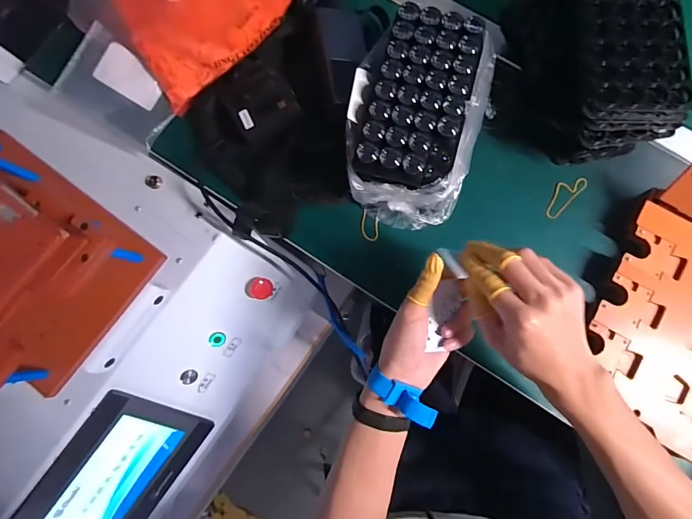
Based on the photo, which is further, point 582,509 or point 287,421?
point 287,421

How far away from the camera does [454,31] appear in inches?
16.02

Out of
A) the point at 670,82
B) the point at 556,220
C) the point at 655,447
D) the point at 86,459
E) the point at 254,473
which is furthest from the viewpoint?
the point at 254,473

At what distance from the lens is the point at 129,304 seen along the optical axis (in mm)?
471

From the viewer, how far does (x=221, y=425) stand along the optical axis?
0.592m

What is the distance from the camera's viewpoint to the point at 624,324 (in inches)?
15.92

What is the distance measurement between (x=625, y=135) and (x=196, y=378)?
1.941 feet

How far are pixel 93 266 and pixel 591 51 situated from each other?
528 mm

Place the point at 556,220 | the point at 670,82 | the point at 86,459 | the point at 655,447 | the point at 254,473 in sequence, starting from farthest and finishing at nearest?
the point at 254,473 > the point at 86,459 > the point at 556,220 > the point at 670,82 > the point at 655,447

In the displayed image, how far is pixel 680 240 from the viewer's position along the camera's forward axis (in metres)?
0.409

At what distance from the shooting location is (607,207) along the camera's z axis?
0.448 m

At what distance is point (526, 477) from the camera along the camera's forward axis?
1.671 ft

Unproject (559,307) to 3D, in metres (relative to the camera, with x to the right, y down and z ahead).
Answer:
(0.172, 0.038, 0.305)

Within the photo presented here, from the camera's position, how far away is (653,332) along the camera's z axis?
399 mm

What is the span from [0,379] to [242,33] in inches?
16.87

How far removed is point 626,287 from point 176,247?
0.532 meters

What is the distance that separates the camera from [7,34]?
109.8cm

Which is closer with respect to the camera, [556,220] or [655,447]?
[655,447]

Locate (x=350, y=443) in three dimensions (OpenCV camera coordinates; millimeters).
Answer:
(6, 183, 398)

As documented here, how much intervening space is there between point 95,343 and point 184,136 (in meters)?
0.266

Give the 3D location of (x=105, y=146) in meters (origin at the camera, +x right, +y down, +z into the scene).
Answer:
(-0.302, -0.144, 0.536)

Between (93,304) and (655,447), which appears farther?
(93,304)

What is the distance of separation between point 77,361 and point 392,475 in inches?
14.12
